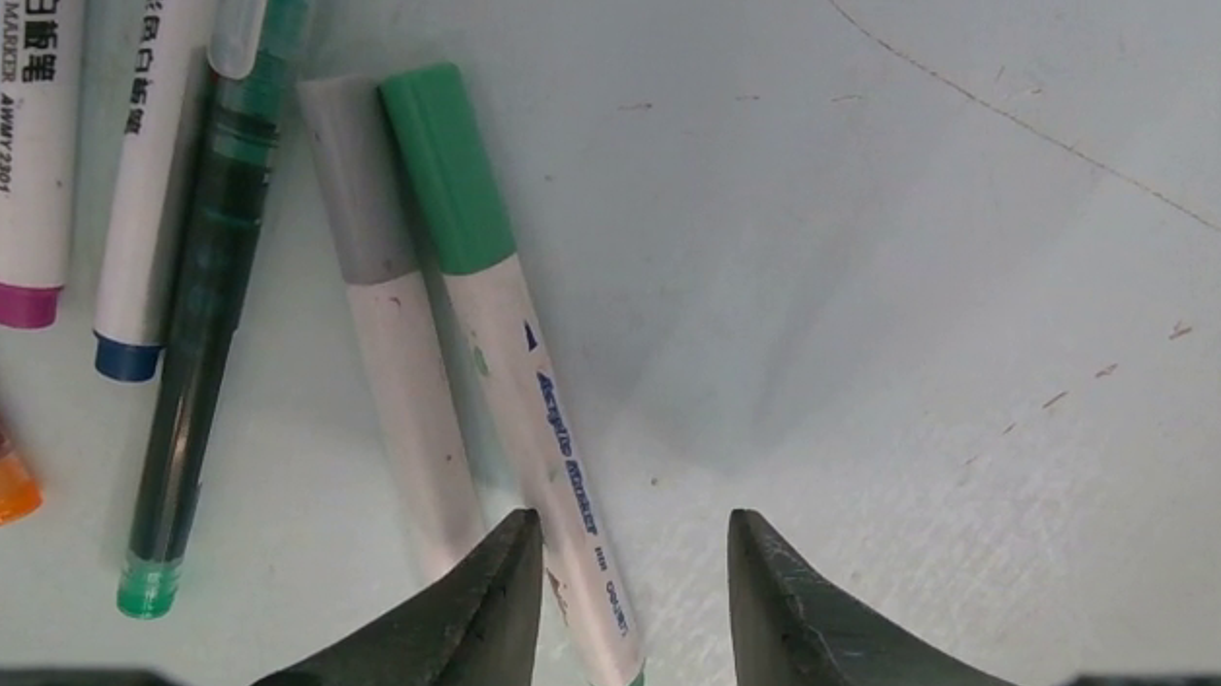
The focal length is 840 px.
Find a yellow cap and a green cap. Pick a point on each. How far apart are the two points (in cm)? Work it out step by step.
Yellow cap: at (2, 494), depth ~ 14.2 cm
Green cap: at (426, 102), depth ~ 12.2 cm
Offset across the image ~ 9.8 cm
Depth offset = 14.2 - 12.2 = 2.0 cm
Straight-line distance = sqrt(offset across the image**2 + depth offset**2) = sqrt(9.8**2 + 2.0**2) = 10.0 cm
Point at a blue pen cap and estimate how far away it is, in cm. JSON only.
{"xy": [129, 360], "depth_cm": 13.2}
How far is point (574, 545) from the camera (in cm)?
15.7
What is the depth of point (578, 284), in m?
0.145
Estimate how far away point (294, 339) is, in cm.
14.3
